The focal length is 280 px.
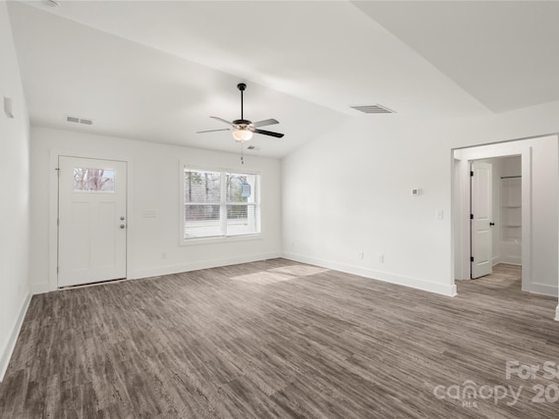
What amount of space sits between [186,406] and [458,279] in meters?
4.98

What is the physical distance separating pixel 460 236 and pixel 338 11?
4478 mm

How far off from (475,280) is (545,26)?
4.39 meters

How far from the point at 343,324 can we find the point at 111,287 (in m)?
3.83

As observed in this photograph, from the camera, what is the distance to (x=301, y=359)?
8.01 feet

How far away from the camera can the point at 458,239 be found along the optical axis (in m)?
4.92

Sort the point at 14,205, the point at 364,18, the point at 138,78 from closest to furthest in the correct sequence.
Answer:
the point at 364,18
the point at 14,205
the point at 138,78

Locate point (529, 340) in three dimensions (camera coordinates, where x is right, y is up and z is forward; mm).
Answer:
(2450, -1291, 2677)

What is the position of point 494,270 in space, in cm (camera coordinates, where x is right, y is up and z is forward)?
(452, -128, 576)

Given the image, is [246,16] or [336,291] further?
[336,291]

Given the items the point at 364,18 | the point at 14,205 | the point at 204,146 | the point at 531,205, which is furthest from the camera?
the point at 204,146

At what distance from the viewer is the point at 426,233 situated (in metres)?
4.40

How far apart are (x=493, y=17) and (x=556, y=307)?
11.2 feet

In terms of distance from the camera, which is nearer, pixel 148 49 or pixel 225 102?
pixel 148 49

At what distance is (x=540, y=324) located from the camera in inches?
120

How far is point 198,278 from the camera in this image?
5328mm

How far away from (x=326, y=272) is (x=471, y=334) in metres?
2.99

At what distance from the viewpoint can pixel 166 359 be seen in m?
2.51

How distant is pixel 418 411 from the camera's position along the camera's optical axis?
1781 millimetres

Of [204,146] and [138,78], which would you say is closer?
[138,78]

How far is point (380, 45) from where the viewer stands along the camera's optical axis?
2.36 metres

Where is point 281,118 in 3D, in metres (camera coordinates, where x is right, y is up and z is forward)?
(0.05, 1.63, 5.10)

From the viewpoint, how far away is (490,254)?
5.44 meters
